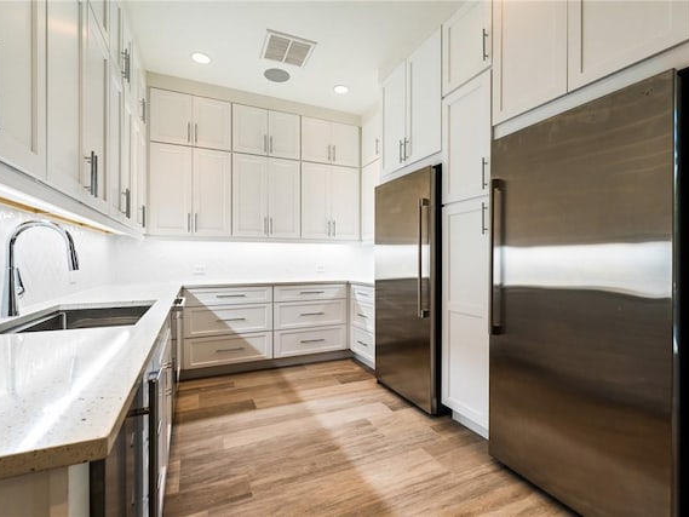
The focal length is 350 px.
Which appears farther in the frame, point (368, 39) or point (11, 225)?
point (368, 39)

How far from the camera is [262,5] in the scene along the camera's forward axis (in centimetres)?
238

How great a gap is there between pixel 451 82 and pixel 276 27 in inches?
53.7

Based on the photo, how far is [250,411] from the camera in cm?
259

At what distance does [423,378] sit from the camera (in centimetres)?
248

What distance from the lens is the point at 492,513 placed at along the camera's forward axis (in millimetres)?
1514

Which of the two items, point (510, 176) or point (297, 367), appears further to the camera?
point (297, 367)

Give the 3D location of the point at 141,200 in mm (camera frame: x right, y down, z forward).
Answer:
(-1726, -494, 3033)

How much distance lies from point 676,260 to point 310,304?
2.95m

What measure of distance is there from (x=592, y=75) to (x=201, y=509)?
8.23 feet

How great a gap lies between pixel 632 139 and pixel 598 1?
0.61 metres

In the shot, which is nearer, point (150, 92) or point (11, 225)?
point (11, 225)

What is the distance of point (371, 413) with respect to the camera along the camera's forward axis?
2.52m

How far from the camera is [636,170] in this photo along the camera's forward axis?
122 centimetres

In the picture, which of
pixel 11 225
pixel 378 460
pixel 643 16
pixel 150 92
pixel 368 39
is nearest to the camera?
pixel 643 16

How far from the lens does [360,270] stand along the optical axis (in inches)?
178

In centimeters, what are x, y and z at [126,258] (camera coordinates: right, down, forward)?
(-213, 0, 349)

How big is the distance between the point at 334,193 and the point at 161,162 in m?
1.79

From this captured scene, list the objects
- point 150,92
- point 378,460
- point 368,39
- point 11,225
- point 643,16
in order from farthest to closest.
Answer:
1. point 150,92
2. point 368,39
3. point 378,460
4. point 11,225
5. point 643,16

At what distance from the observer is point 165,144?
339cm

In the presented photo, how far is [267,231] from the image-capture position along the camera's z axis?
12.5ft

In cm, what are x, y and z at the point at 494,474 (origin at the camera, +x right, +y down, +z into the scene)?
(78, 112, 180)

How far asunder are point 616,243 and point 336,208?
3.11 m
